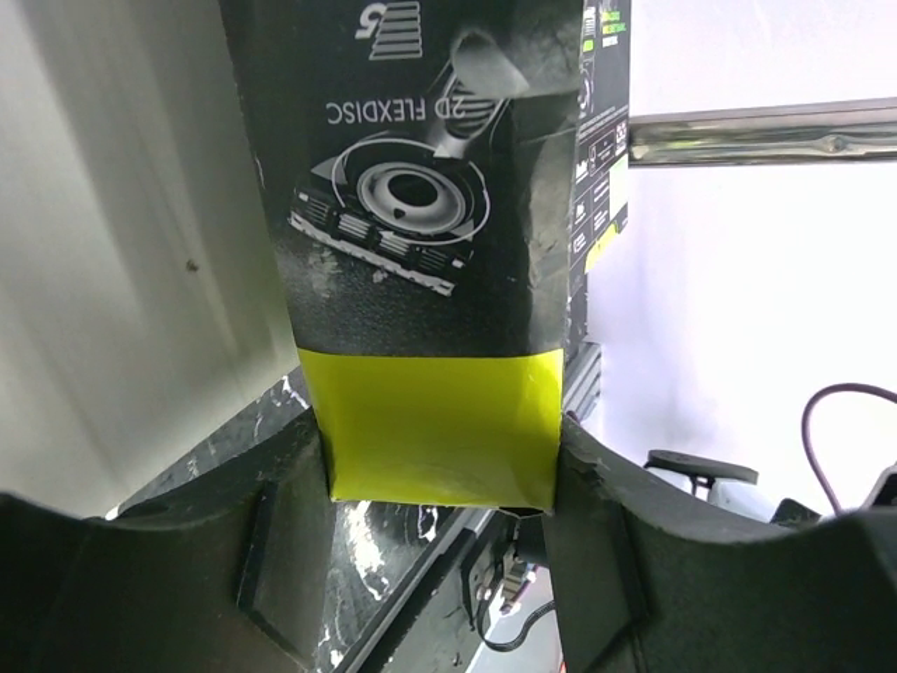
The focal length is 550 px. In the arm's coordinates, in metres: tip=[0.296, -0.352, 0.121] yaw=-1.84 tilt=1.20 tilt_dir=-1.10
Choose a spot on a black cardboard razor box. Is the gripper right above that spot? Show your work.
Black cardboard razor box: pixel (422, 211)
Spot straight below the gripper: (314, 389)
Offset right in the picture ≈ -0.044 m, after correcting for the viewing angle (in raw pixels, the point is right of the landing spot)
Offset up in the picture ≈ 0.051 m
Picture right, in the arm's axes = (cos(yaw), sin(yaw)) = (cos(-1.84), sin(-1.84)) = (-0.266, -0.964)
Picture up, in the arm's axes = (-sin(yaw), cos(yaw)) = (0.964, -0.266)
Move = offset right × picture right + offset up × picture up = -0.044 × (-0.266, -0.964) + 0.051 × (0.964, -0.266) = (0.061, 0.029) m
Target = tip + move = (0.296, -0.352) + (0.061, 0.029) = (0.357, -0.323) m
Length of the move = √(0.061² + 0.029²) = 0.068 m
Lined up (within 0.02 m)? 0.068 ≥ 0.02, so no
